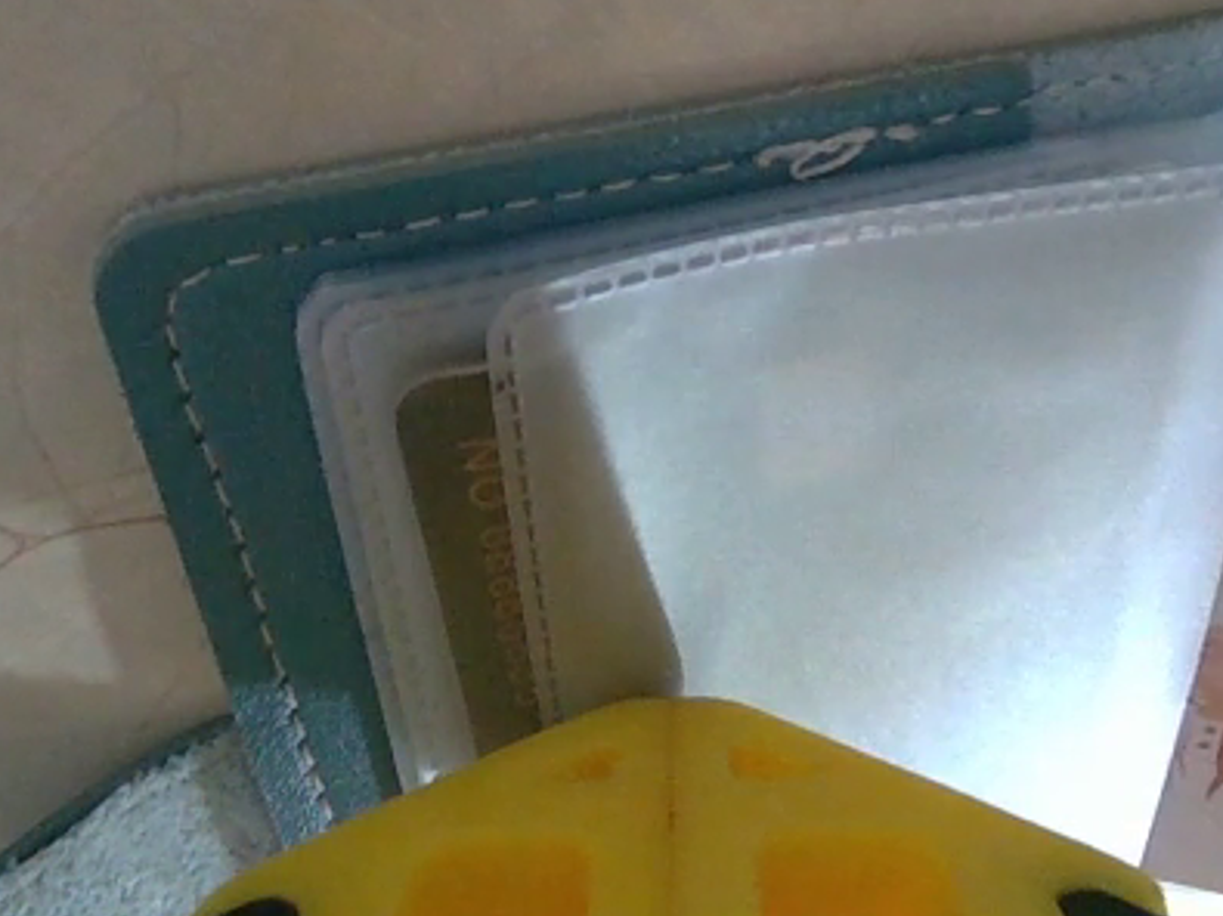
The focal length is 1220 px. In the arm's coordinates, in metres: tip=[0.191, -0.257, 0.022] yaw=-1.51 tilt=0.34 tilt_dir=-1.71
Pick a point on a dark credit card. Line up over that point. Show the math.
Dark credit card: at (465, 549)
Spot straight below the gripper: (636, 684)
Error right in the picture: about -0.013 m
Error up in the picture: about 0.025 m
Picture right, in the arm's axes = (cos(yaw), sin(yaw)) = (cos(-1.51), sin(-1.51)) = (0.061, -0.998)
Picture up, in the arm's axes = (-sin(yaw), cos(yaw)) = (0.998, 0.061)
Move = error right * picture right + error up * picture up = -0.013 * (0.061, -0.998) + 0.025 * (0.998, 0.061) = (0.024, 0.014) m
New position = tip + move = (0.191, -0.257) + (0.024, 0.014) = (0.215, -0.243) m
Distance to move = sqrt(0.024^2 + 0.014^2) = 0.028 m
Lined up to begin with (within 0.02 m)? 0.028 >= 0.02, so no
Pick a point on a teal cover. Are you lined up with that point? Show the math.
Teal cover: at (208, 410)
Spot straight below the gripper: (636, 684)
Error right in the picture: about -0.026 m
Error up in the picture: about 0.037 m
Picture right, in the arm's axes = (cos(yaw), sin(yaw)) = (cos(-1.51), sin(-1.51)) = (0.061, -0.998)
Picture up, in the arm's axes = (-sin(yaw), cos(yaw)) = (0.998, 0.061)
Move = error right * picture right + error up * picture up = -0.026 * (0.061, -0.998) + 0.037 * (0.998, 0.061) = (0.035, 0.028) m
New position = tip + move = (0.191, -0.257) + (0.035, 0.028) = (0.226, -0.229) m
Distance to move = sqrt(0.035^2 + 0.028^2) = 0.045 m
Lined up (within 0.02 m)? 0.045 >= 0.02, so no
